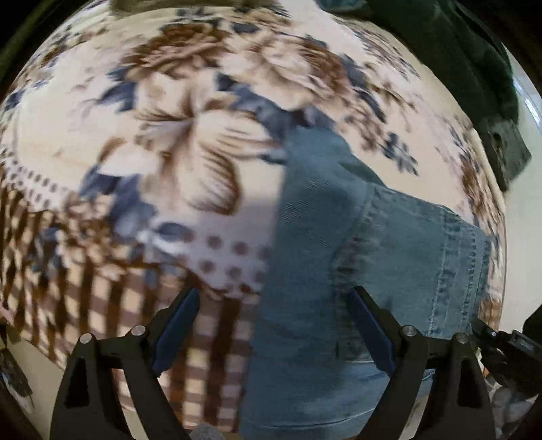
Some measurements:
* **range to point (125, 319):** 125 millimeters
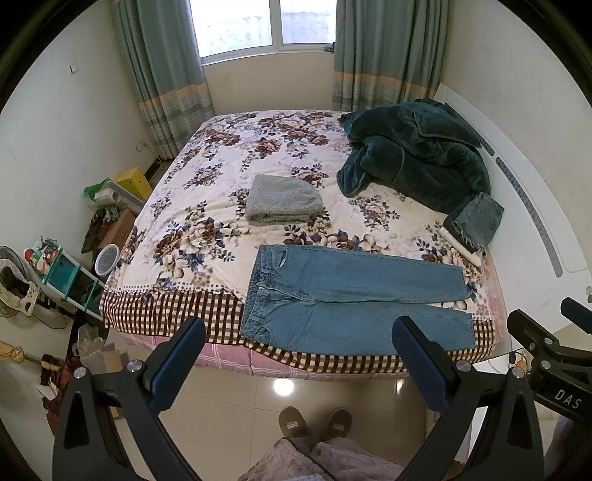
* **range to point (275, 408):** 940 millimeters
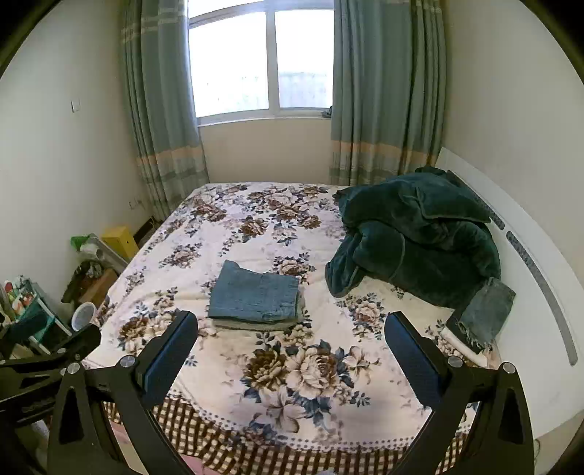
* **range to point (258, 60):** 1361 millimeters
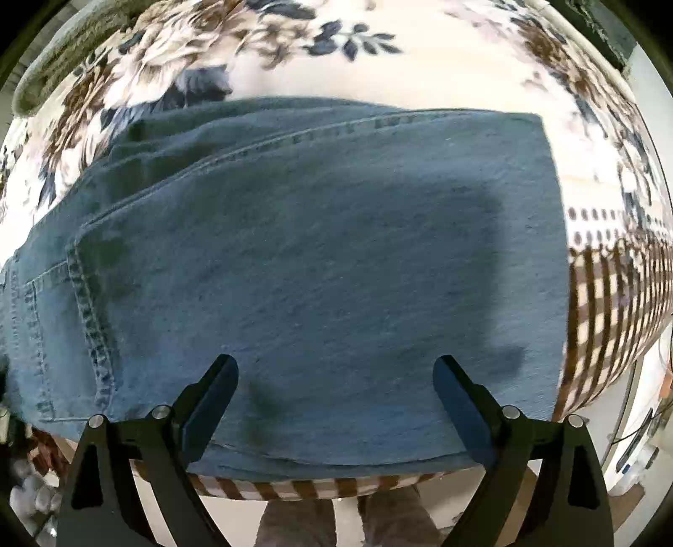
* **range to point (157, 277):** 178 millimeters
